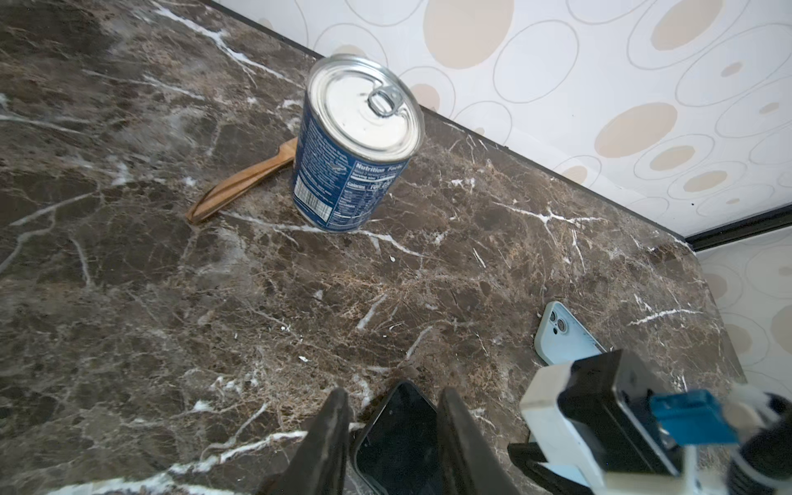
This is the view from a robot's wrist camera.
Input: If a vertical line through the gripper splits the frame and I delete the piece holding the wooden handle, is it the right or left piece that gets deleted? Format: JSON
Output: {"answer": "left"}
Input: A bar sliding in from the right side of the image would reach which one last, the wooden handle or the phone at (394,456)? Format: JSON
Output: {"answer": "the wooden handle"}
